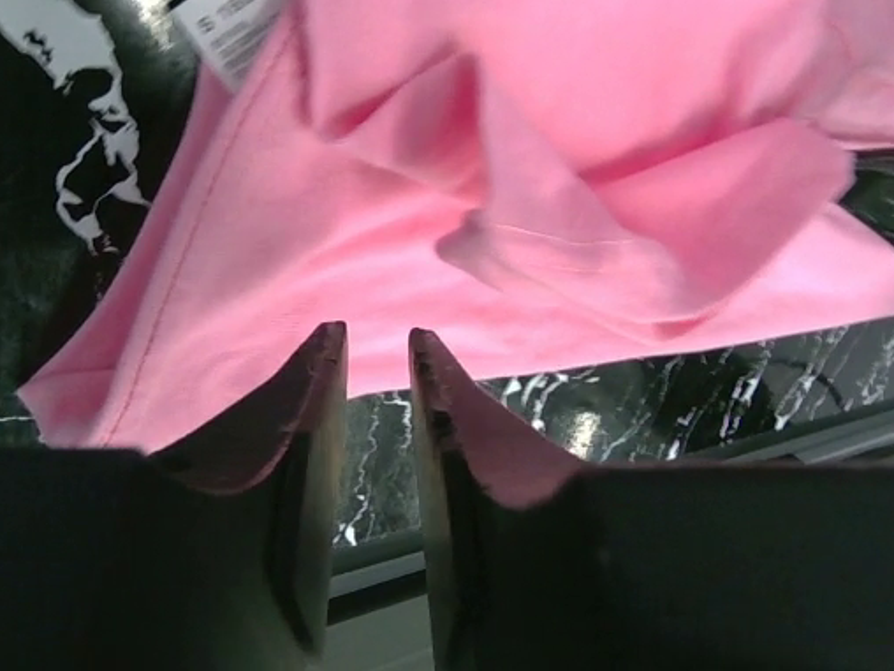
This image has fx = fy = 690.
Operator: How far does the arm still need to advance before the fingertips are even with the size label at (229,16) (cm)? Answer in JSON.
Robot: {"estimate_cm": 4.8}
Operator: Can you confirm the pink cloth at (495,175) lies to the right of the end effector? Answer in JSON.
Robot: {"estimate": true}
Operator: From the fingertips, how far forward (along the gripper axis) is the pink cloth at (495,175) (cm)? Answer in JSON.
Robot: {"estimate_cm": 2.6}
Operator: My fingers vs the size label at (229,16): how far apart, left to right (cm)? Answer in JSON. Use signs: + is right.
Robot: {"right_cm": -3.1}
